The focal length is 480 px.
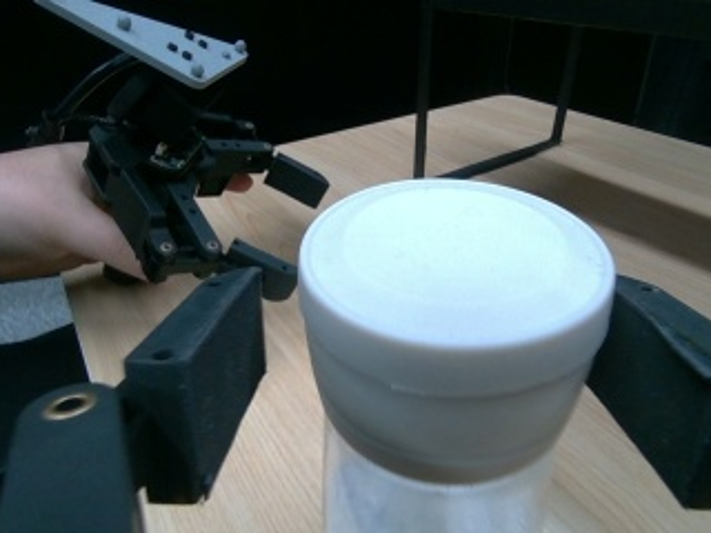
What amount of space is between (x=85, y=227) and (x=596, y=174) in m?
0.381

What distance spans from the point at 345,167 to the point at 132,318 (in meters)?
0.232

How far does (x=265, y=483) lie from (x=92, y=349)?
13.2cm

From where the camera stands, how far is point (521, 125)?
0.526 meters

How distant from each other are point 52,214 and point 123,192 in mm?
50

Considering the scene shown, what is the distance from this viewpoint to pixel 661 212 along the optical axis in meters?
0.346

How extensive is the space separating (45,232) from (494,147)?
0.379 metres

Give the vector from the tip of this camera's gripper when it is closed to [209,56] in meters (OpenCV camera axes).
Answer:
(-0.087, -0.110, 0.131)

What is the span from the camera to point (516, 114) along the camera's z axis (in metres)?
0.558

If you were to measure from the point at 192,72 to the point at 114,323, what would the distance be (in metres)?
0.146

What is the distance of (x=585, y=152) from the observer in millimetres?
447

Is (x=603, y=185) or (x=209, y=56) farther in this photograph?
(x=603, y=185)

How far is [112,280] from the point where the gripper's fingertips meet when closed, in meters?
0.263

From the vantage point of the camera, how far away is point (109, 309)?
11.42 inches

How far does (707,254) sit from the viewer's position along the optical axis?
298 millimetres

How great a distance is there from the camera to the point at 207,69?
0.783 feet

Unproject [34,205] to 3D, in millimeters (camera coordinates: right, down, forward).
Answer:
(-164, -31, 256)

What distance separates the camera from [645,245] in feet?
1.011

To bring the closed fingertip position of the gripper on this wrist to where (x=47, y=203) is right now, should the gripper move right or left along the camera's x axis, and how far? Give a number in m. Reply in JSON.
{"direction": "left", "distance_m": 0.173}

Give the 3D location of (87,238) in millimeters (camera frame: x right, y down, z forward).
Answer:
(-140, -15, 260)

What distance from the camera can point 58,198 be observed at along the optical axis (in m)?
0.258

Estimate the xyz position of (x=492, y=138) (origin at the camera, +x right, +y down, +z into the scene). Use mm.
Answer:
(142, -132, 491)
